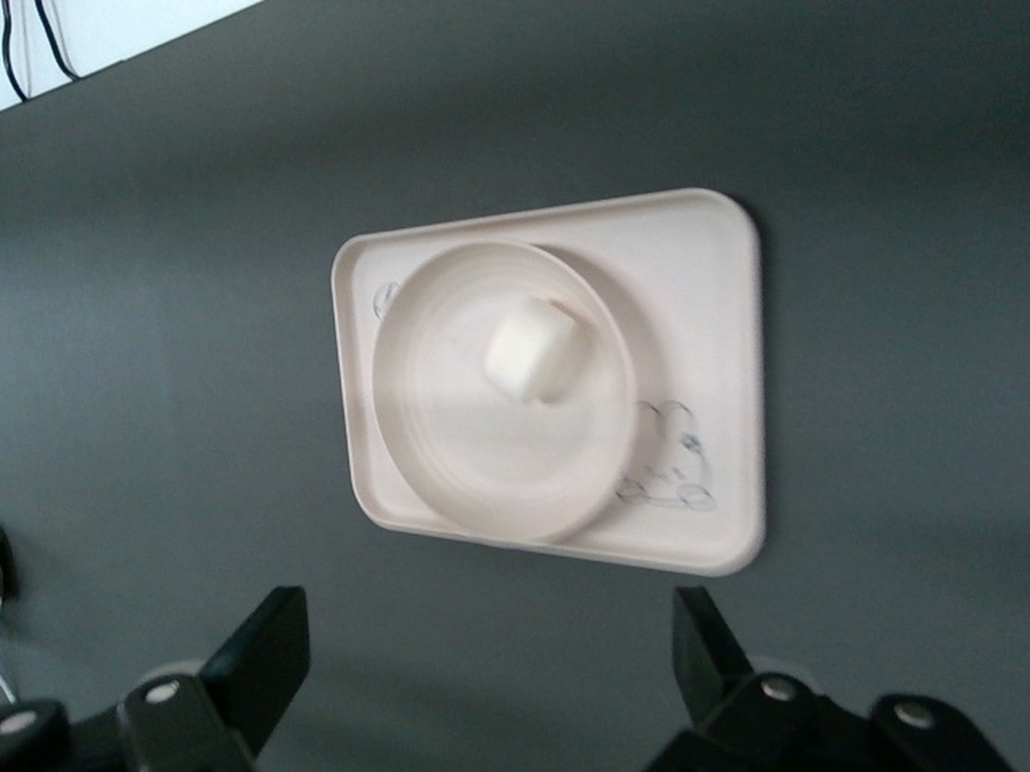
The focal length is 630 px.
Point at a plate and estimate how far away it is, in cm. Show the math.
Position in the image: (512, 470)
Edges: (504, 242), (504, 541)
Apparent span = 541 − 242 = 299 px
True span ≈ 20.0 cm
Distance from the camera = focal length × true span / apparent span = 630 × 20.0 / 299 = 42.1 cm
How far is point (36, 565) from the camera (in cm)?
75.0
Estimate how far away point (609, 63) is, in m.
0.353
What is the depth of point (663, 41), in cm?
33.8
